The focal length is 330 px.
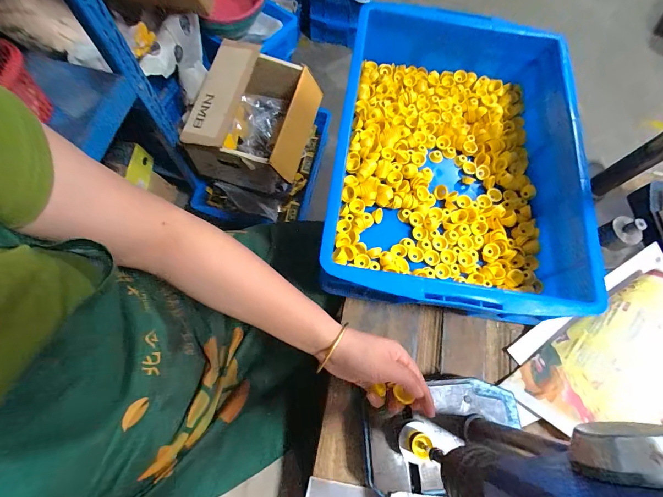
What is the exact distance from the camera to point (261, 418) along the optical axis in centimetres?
48.4

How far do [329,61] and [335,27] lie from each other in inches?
5.05

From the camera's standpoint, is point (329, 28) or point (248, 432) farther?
point (329, 28)

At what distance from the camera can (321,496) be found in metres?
0.414

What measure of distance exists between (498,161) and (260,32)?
0.790 metres

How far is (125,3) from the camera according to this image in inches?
31.56

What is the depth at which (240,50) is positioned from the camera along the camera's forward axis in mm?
852

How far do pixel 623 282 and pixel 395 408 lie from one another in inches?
15.57

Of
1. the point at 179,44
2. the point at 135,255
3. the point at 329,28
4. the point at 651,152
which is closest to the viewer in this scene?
the point at 135,255

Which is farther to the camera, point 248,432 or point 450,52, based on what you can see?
point 450,52

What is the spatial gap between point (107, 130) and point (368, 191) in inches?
21.47

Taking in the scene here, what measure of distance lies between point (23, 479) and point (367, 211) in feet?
1.484

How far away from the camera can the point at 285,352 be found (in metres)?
0.501

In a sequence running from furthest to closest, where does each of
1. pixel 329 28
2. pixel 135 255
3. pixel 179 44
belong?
pixel 329 28, pixel 179 44, pixel 135 255

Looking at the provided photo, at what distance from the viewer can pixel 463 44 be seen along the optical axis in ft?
1.921

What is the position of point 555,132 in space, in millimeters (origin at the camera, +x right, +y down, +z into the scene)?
(364, -189, 537)

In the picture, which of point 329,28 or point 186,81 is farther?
point 329,28

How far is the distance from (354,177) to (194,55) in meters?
0.650

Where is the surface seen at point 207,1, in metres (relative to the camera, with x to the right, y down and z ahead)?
(-0.291, -0.579, 0.778)

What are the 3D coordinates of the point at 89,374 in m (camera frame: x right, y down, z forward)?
(-0.176, 0.091, 0.240)

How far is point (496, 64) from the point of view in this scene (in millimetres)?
614

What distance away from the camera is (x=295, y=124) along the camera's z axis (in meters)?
0.910

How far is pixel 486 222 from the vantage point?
0.534 m
